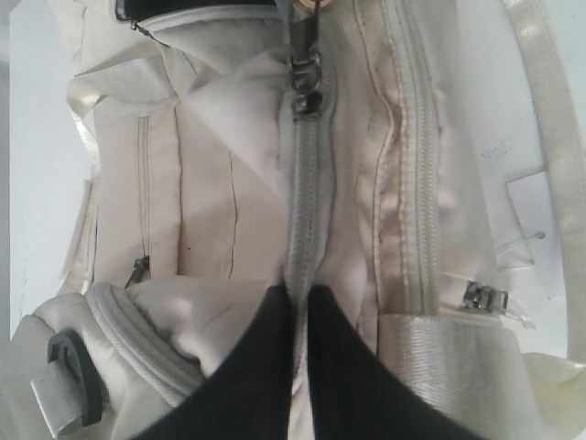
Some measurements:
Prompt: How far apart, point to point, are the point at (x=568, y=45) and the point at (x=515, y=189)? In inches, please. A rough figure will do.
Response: About 3 inches.

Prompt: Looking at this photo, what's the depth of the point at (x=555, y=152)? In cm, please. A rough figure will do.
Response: About 25 centimeters.

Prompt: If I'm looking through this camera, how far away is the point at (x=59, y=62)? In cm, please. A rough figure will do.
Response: About 59 centimeters.

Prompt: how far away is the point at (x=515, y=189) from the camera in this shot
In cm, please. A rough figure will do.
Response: About 26 centimeters.

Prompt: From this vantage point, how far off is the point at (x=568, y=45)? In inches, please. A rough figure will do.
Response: About 10 inches.

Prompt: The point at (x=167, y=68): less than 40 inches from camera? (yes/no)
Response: Yes.

